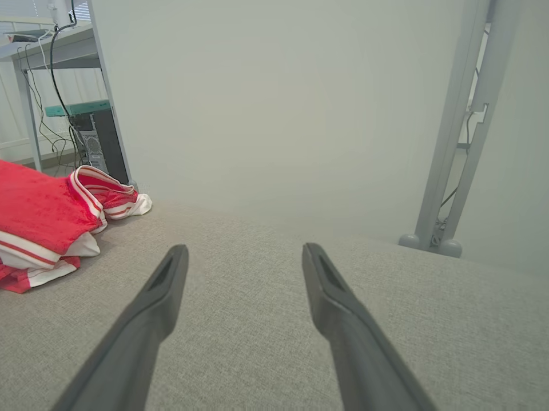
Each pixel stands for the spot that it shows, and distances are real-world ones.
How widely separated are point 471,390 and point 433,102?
49.7cm

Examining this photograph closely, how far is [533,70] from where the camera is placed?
46.8cm

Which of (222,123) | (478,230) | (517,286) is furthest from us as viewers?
(222,123)

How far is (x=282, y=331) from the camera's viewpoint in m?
0.20

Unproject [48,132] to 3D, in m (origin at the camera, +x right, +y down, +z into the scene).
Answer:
(-1.898, -0.625, 2.208)

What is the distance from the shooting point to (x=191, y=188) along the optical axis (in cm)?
91.1

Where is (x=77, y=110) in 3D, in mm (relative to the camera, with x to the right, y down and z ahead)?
(-1034, -505, 1407)

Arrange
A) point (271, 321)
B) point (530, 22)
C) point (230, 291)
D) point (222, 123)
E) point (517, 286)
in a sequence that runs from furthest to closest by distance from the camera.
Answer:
point (222, 123) > point (530, 22) > point (517, 286) > point (230, 291) > point (271, 321)

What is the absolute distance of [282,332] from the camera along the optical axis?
20.4cm

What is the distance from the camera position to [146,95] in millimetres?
864

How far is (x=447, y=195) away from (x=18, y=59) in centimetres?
182.6

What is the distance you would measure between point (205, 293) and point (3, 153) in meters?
2.83

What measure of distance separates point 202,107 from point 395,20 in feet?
1.57

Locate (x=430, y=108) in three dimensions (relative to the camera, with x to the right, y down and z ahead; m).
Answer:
(0.273, -0.170, 0.544)

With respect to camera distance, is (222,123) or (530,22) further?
(222,123)

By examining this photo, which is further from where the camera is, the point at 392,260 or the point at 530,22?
the point at 530,22

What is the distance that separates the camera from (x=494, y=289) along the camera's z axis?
0.878 ft

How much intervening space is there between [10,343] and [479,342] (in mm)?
351

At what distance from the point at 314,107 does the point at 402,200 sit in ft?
0.88

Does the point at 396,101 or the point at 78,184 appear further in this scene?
the point at 396,101

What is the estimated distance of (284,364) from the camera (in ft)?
0.59

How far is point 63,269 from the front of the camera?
261mm

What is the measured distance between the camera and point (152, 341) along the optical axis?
6.8cm
